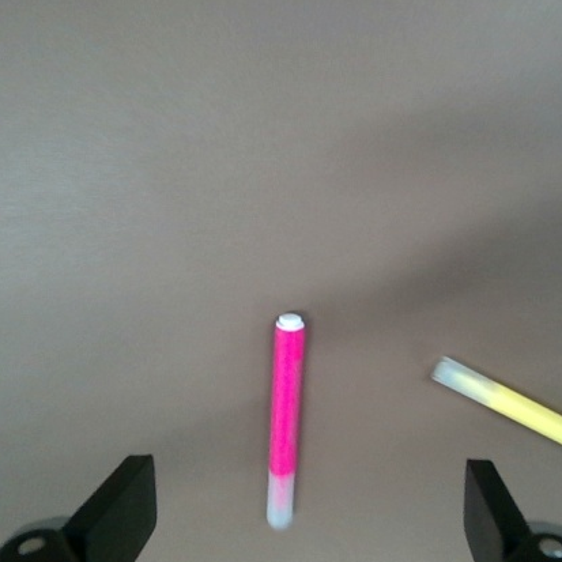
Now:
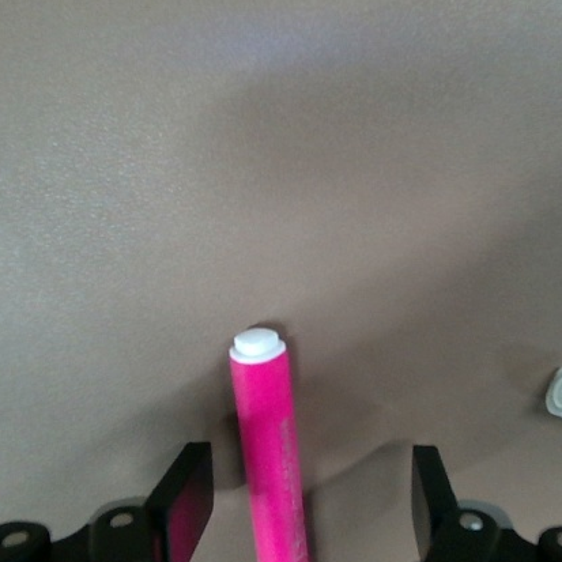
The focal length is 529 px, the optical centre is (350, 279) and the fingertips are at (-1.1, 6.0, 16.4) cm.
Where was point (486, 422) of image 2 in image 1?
[399, 379]
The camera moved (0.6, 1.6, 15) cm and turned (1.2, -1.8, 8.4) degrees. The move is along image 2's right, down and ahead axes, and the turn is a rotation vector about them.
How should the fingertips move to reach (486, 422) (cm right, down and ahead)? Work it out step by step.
In image 1: (399, 379)
Lens distortion: small
Without the rotation = (399, 379) rotated by (-1.2, 1.8, -8.4) degrees = (431, 381)
Disparity in x = 431 − 486 = -55 px
Pixels from centre = 431 − 350 = 81 px
Depth = (focal length × move right − pixels from centre × move ahead) / disparity = (529 × 0.6 − 81 × 15) / (-55) = (317.4 − 1215) / (-55) = -897.6 / (-55) = 16.3 cm
Right of the camera = (x − centre x) × depth / focal length = (486 − 350) × 16.3 / 529 = 4.2 cm
Down from the camera = (y − centre y) × depth / focal length = (422 − 279) × 16.3 / 529 = 4.4 cm
Offset = (right, down, depth) − fingertips = (4.2, 4.4, 16.3) − (-1.1, 6.0, 16.4) = (5.3, -1.6, -0.1) cm
Between the fingers? no
